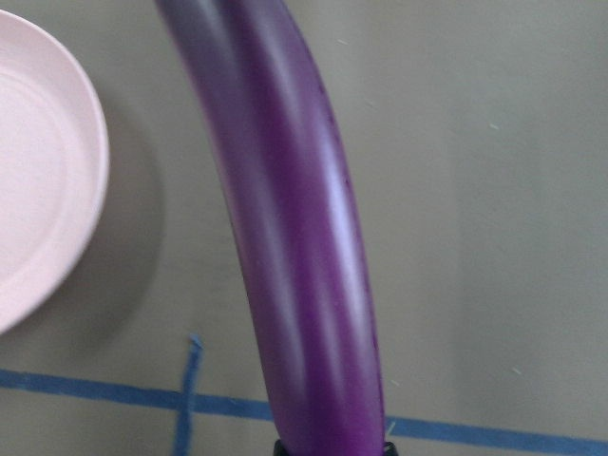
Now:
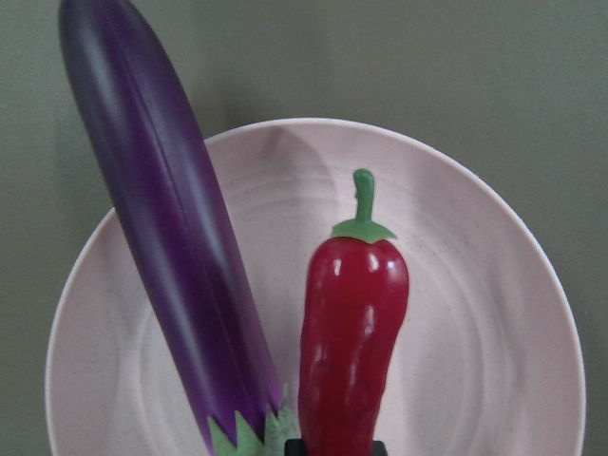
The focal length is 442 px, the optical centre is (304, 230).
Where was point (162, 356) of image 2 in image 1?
out of view
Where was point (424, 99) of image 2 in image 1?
[88, 25]
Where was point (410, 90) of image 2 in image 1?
[81, 19]
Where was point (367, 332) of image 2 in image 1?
out of view
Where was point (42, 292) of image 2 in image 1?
out of view
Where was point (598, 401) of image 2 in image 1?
[150, 222]
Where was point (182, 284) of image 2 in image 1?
out of view
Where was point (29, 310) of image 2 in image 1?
out of view
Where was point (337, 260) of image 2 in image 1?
out of view
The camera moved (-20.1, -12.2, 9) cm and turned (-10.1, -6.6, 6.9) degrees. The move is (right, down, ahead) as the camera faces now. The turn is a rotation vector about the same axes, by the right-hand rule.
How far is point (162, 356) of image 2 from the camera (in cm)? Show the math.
Match in image 1: out of view, so can't triangulate
Depth by eye ≈ 21.9 cm
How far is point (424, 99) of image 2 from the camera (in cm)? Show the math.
Match in image 1: (88, 25)
Lens distortion: small
With the camera's turn undone = (88, 25) rotated by (10.1, 6.6, -6.9) degrees = (102, -37)
Disparity in x = 102 − 424 = -322 px
Pixels from centre = 102 − 304 = -202 px
Depth = (focal length × move right − pixels from centre × move ahead) ÷ disparity = (442 × (-20.1) − (-202) × 9) ÷ (-322) = (-8884.2 − (-1818)) ÷ (-322) = -7066.2 ÷ (-322) = 21.9 cm
